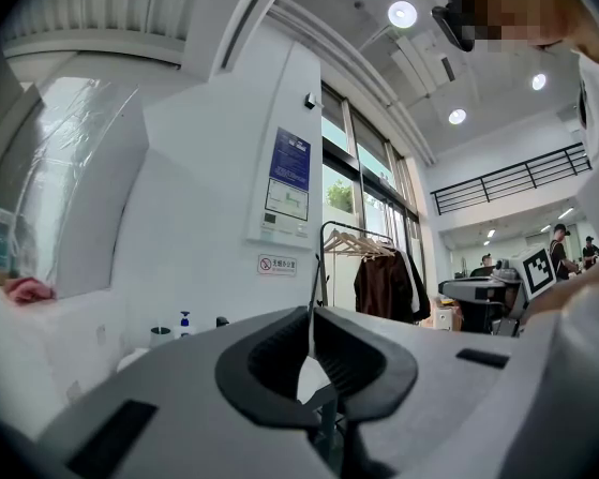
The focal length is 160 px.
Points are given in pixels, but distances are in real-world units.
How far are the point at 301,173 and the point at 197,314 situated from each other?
41.84 inches

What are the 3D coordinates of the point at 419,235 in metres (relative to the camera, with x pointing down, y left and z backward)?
(-0.080, -3.349, -3.845)

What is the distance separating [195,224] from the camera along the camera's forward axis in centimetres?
71.0

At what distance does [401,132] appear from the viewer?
366.1 cm

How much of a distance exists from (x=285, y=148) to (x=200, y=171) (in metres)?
0.61

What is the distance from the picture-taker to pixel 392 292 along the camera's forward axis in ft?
3.88

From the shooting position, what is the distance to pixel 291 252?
3.312ft

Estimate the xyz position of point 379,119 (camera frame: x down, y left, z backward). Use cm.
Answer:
(-311.0, -206.1, -325.1)

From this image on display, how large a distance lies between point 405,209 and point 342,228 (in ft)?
9.83

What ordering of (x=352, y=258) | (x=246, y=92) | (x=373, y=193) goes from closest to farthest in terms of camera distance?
(x=246, y=92) → (x=352, y=258) → (x=373, y=193)

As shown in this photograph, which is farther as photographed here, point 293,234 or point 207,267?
point 293,234

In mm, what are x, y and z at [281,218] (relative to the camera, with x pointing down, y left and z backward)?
(-127, 109, -950)

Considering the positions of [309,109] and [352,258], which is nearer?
[309,109]

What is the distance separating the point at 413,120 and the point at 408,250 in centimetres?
376.2

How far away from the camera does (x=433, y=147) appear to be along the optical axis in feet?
14.16

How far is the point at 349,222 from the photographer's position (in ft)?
6.40

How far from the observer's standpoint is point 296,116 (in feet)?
3.93

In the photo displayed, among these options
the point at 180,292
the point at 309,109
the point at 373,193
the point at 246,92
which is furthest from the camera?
the point at 373,193

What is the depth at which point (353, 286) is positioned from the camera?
1.73 metres

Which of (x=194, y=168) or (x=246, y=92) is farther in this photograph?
(x=246, y=92)

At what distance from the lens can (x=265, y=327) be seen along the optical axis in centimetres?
7.6

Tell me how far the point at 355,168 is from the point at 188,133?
2.04 m

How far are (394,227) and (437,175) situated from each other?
14.006 ft
